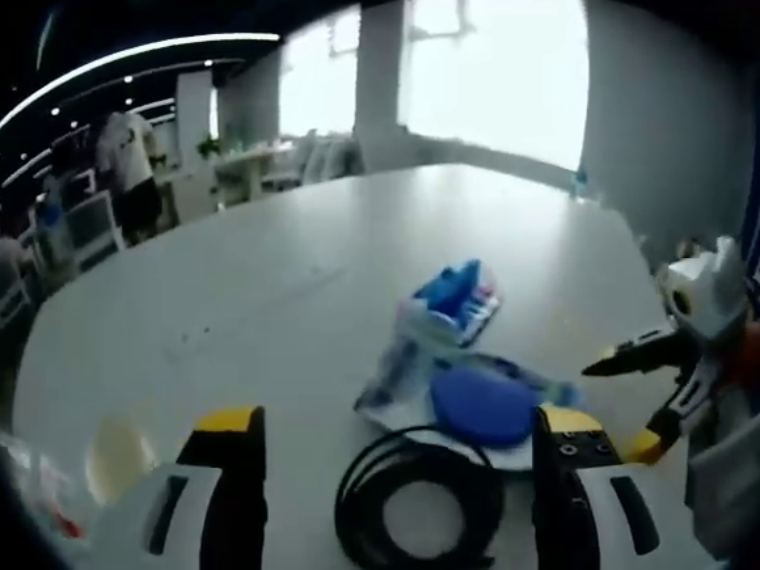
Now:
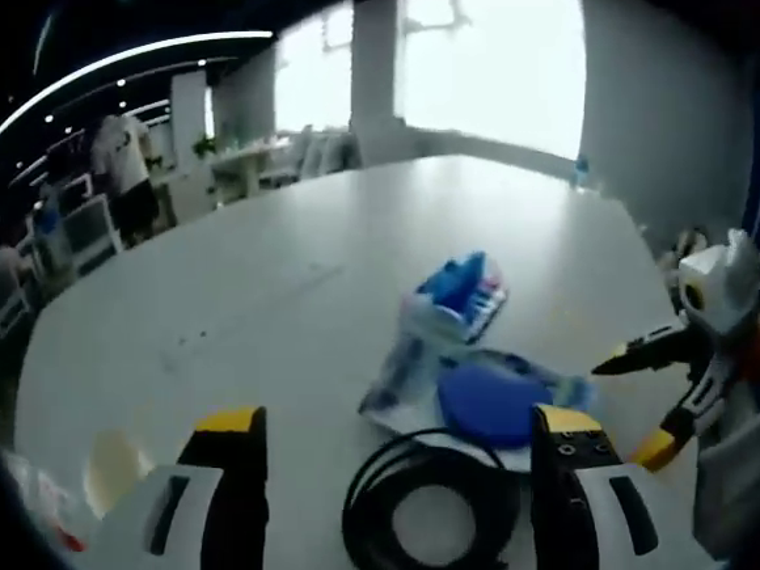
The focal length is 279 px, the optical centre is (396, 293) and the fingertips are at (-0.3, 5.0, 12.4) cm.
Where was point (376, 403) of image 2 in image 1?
[371, 400]
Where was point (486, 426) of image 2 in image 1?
[477, 425]
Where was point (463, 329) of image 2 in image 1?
[456, 334]
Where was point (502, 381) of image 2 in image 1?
[492, 384]
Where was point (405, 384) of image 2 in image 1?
[400, 383]
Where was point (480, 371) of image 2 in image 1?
[471, 374]
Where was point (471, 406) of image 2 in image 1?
[462, 406]
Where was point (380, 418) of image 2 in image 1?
[375, 415]
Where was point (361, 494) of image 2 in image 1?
[352, 488]
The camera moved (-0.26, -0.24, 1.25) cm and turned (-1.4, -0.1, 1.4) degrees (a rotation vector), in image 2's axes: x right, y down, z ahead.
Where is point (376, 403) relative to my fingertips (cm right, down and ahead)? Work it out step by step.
Same point in image 1: (371, 400)
Lens distortion: too large to triangulate
Depth by eye ≈ 21.2 cm
Right of the camera ≈ -1.6 cm
Down from the camera ≈ 8.8 cm
From the fingertips = (right, down, depth) - fingertips = (-1.6, 8.8, 21.2) - (-0.3, 5.0, 12.4) = (-1.3, 3.8, 8.8) cm
Between the fingers? no
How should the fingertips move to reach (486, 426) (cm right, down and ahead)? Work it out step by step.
Same point in image 1: (477, 425)
Lens distortion: too large to triangulate
Depth by eye ≈ 19.5 cm
Right of the camera ≈ 7.2 cm
Down from the camera ≈ 10.6 cm
From the fingertips = (right, down, depth) - fingertips = (7.2, 10.6, 19.5) - (-0.3, 5.0, 12.4) = (7.5, 5.6, 7.1) cm
Between the fingers? no
